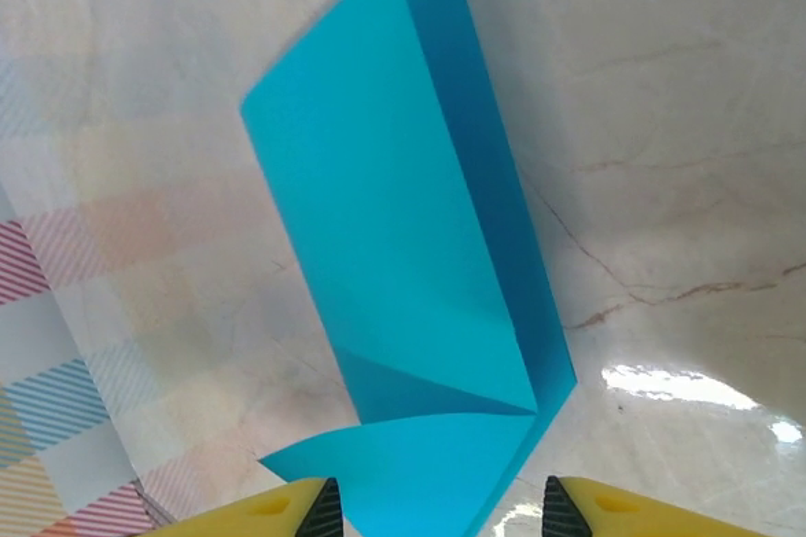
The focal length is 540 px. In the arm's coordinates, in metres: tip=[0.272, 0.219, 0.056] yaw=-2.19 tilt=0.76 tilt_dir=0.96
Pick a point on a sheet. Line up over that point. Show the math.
Sheet: at (398, 273)
Going straight down, the gripper lands at: (579, 388)
Offset right in the picture: about -0.052 m
Offset up in the picture: about 0.016 m
Picture right, in the arm's axes = (cos(yaw), sin(yaw)) = (cos(-2.19), sin(-2.19)) = (-0.580, -0.814)
Picture up, in the arm's axes = (-sin(yaw), cos(yaw)) = (0.814, -0.580)
Move = offset right * picture right + offset up * picture up = -0.052 * (-0.580, -0.814) + 0.016 * (0.814, -0.580) = (0.043, 0.033) m
New position = tip + move = (0.272, 0.219) + (0.043, 0.033) = (0.315, 0.252) m
Length of the move = sqrt(0.043^2 + 0.033^2) = 0.054 m
Lined up to begin with (within 0.02 m)? 0.054 >= 0.02, so no
